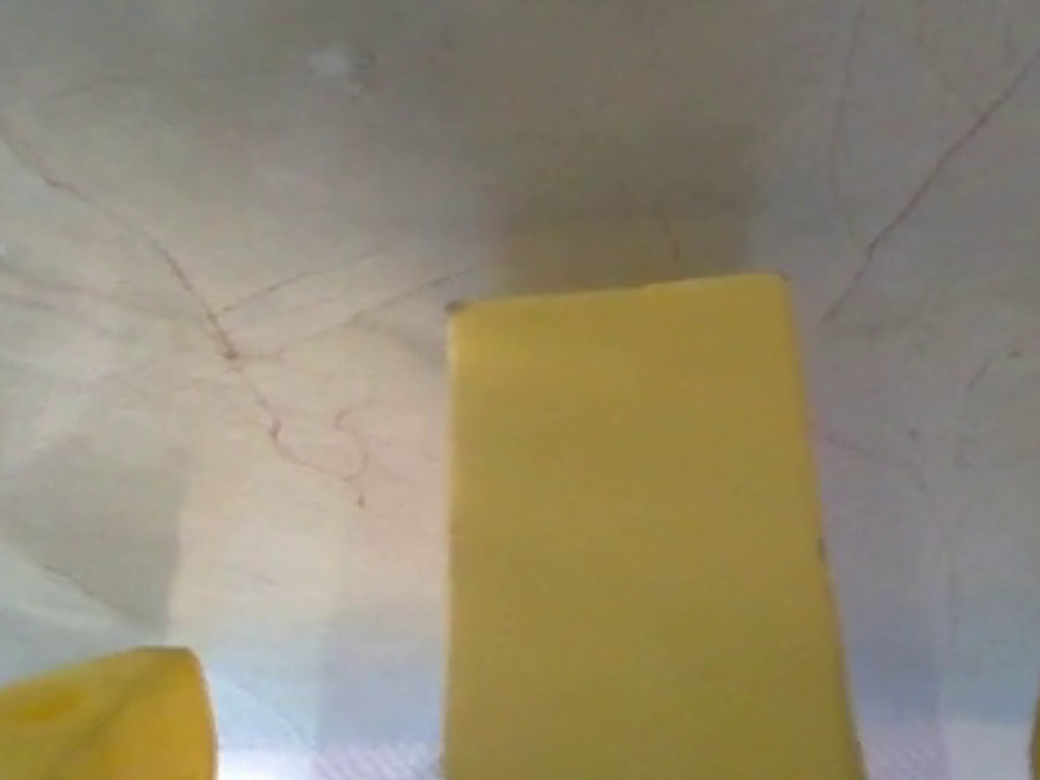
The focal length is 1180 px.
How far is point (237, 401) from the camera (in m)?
0.145
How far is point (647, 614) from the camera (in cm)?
9.3
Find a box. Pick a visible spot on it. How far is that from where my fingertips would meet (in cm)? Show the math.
Where the fingertips would meet: at (623, 711), depth ≈ 9.3 cm
Box: at (650, 623), depth ≈ 9.2 cm
Ahead = object depth − fingertip depth = 9.2 − 9.3 = -0.1 cm
Right of the fingertips ≈ 0.2 cm
Down from the fingertips ≈ -0.7 cm
Straight-line distance = √(ahead² + right² + down²) = √((-0.1)² + 0.2² + (-0.7)²) = 0.7 cm
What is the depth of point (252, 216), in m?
0.109
